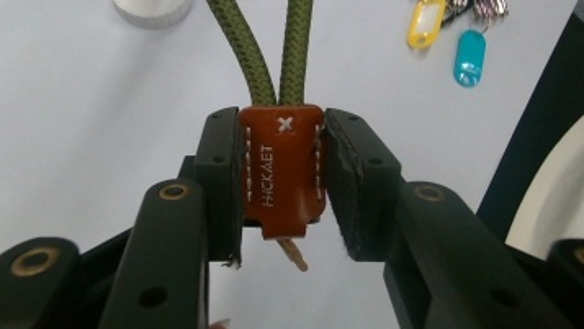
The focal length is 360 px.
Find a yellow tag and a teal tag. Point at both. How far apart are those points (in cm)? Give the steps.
Yellow tag: at (427, 18), depth ≈ 27.2 cm
Teal tag: at (468, 69), depth ≈ 27.4 cm
Difference in the image plane ≈ 5.1 cm
Depth difference = 27.4 - 27.2 = 0.2 cm
Straight-line distance = sqrt(difference in the image plane^2 + depth difference^2) = sqrt(5.1^2 + 0.2^2) = 5.1 cm
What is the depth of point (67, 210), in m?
0.230
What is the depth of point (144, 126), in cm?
24.4
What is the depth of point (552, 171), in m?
0.348
